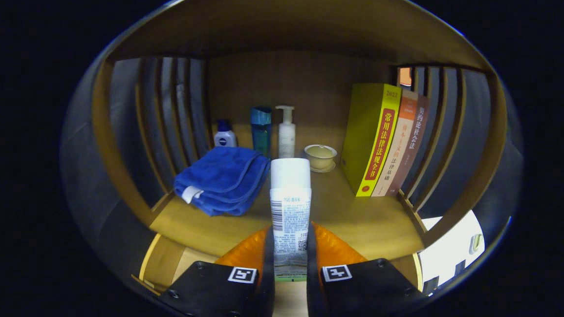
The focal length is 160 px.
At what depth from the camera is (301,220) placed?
104mm

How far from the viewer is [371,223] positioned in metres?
0.25

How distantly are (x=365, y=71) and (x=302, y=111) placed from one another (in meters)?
0.23

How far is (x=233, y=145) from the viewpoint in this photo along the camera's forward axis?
466mm

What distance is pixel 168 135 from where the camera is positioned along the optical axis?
0.29 m

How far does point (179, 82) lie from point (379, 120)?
17.43 inches

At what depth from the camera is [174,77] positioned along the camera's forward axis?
257mm

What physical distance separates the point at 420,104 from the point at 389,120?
0.09m

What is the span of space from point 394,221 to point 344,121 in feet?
1.07

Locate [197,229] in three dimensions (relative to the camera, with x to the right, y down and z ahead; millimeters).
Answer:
(-163, 151, 244)

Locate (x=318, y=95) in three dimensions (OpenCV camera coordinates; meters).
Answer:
(0.095, -0.196, 0.391)

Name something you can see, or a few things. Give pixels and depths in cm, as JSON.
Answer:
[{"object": "taller teal bottle", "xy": [261, 127], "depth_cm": 39.9}, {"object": "small dark blue bottle", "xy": [224, 135], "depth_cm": 44.4}, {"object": "saucer", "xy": [325, 170], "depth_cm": 42.1}, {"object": "white pump bottle", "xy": [286, 132], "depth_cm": 41.7}, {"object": "folded blue towel", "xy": [224, 179], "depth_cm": 29.8}, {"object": "wooden countertop", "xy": [365, 220], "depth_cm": 26.4}]

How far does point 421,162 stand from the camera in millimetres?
242

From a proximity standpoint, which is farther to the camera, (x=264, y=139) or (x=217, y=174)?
(x=264, y=139)

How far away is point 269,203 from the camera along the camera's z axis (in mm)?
323

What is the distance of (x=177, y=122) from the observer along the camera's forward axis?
31.7cm

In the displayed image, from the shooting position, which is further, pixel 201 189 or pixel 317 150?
pixel 317 150
